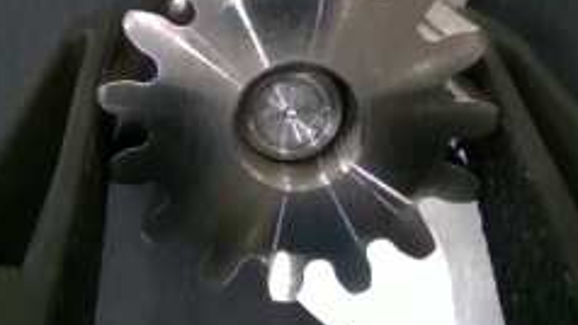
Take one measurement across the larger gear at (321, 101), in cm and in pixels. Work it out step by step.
True size ~ 5.0 cm
Endpoints: (100, 90), (493, 110)
Size in pixels = sqrt((493 - 100)**2 + (110 - 90)**2) = 394 px
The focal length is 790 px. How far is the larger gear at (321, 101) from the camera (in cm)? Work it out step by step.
Distance from the camera = focal length * true size / size in pixels = 790 * 5.0 / 394 = 10.0 cm
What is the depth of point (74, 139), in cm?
9.1
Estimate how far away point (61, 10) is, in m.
0.131
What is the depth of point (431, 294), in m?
0.136
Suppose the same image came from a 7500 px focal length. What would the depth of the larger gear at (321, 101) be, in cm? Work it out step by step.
Distance from the camera = focal length * true size / size in pixels = 7500 * 5.0 / 394 = 95.2 cm
